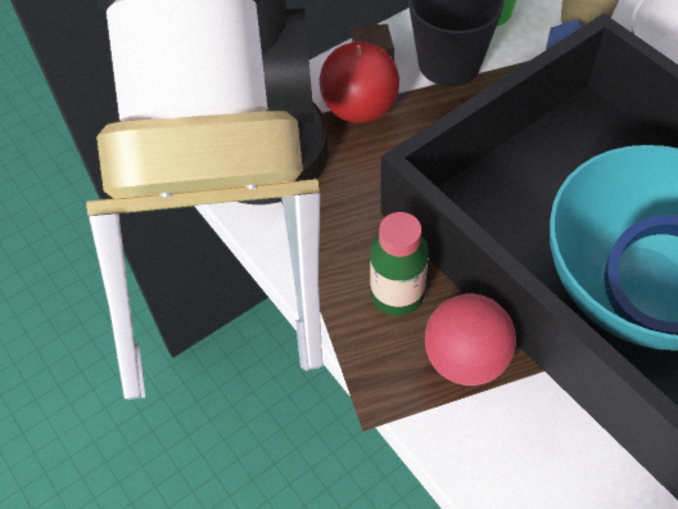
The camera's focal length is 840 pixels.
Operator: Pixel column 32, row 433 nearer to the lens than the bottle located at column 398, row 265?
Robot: No.
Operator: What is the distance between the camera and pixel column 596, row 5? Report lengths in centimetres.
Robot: 79.7 cm.
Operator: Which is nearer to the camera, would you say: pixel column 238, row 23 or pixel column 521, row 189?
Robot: Pixel column 238, row 23.
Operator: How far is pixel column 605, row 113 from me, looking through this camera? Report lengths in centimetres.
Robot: 77.1 cm.
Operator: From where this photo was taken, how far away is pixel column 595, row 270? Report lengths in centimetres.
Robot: 67.1 cm.
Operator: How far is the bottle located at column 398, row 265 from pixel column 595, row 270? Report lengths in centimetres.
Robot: 17.5 cm.
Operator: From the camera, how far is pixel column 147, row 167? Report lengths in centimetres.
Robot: 32.6 cm.
